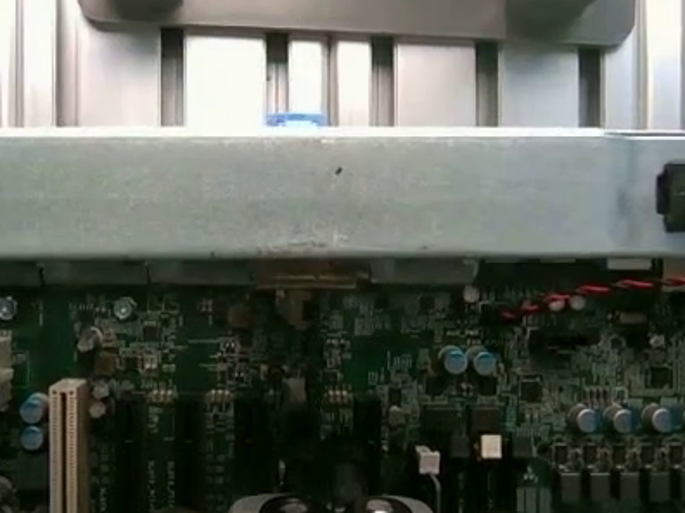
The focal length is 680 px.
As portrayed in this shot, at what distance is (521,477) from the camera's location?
244 millimetres

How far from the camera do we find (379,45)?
26.1 centimetres

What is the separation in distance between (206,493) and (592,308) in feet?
0.489

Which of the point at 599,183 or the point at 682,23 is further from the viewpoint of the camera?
the point at 682,23

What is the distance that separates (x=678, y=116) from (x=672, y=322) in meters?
0.081

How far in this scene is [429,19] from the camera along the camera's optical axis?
0.259 metres

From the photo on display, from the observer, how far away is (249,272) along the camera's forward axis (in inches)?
5.10

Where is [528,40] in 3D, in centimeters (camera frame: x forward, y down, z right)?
(26.4, -8.2, 7.0)

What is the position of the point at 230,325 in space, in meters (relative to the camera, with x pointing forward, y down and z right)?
(0.234, 0.024, -0.039)

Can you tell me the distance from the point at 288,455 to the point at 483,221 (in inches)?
6.58

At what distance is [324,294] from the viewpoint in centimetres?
23.7

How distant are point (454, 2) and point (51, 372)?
0.200 metres

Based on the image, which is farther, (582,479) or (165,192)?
(582,479)

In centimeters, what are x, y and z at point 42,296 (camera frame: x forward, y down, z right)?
(23.0, 1.4, -10.5)

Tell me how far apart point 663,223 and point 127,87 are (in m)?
0.209

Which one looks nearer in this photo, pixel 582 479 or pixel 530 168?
pixel 530 168

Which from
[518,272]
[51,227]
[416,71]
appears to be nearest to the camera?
[51,227]

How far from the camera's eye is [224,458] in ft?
0.769

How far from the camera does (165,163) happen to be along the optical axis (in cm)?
8.6

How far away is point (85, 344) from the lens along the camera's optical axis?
22.4cm

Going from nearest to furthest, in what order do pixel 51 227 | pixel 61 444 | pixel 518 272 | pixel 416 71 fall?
pixel 51 227 < pixel 61 444 < pixel 518 272 < pixel 416 71

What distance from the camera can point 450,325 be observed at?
0.795 ft

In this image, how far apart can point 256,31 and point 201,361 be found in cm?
12.5
